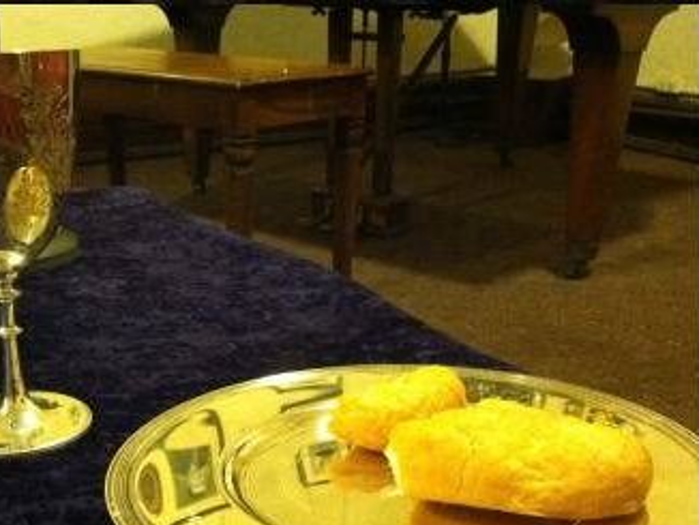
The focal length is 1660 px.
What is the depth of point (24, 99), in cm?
91.9
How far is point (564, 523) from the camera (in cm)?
78.6
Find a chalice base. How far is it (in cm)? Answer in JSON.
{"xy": [16, 425], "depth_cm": 93.6}
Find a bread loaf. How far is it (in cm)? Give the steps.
Pixel: (522, 461)
Edges: (389, 448), (650, 474)
Size in pixels = √((650 - 389)² + (474 - 448)²) = 262 px
Actual size ≈ 12.4 cm
Depth = focal length · actual size / size in pixels = 1660 · 12.4 / 262 = 78.6 cm
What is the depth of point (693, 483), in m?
0.812
